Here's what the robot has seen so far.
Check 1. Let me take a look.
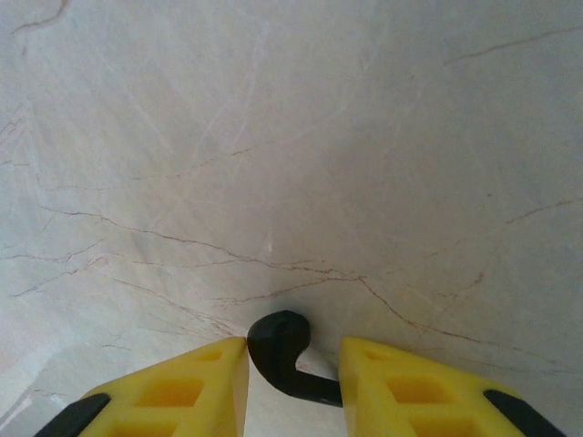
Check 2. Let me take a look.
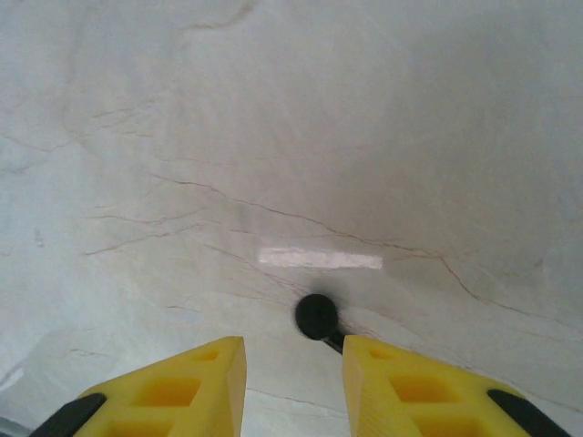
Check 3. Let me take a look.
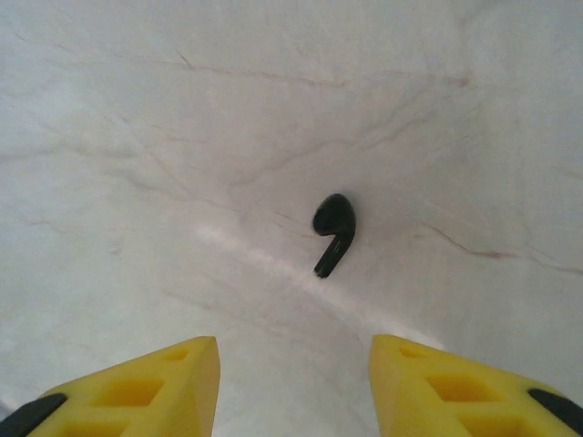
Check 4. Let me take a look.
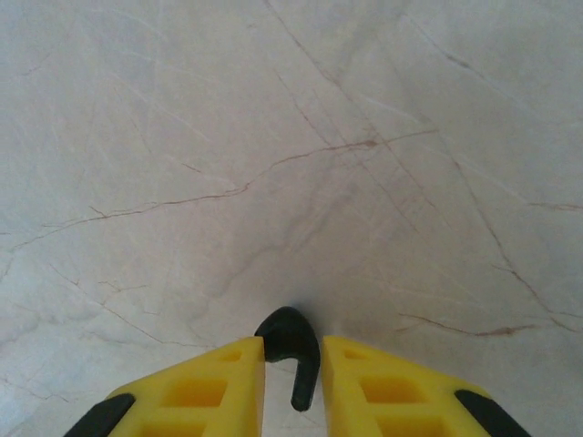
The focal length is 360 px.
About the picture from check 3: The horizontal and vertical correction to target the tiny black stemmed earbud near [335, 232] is 0.015 meters right and 0.014 meters up.
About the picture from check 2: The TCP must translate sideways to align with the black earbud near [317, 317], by 0.009 meters right.
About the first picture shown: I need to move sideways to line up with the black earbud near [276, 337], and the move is 0.004 meters left.
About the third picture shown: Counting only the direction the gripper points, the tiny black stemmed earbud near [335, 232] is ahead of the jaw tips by 0.041 meters.
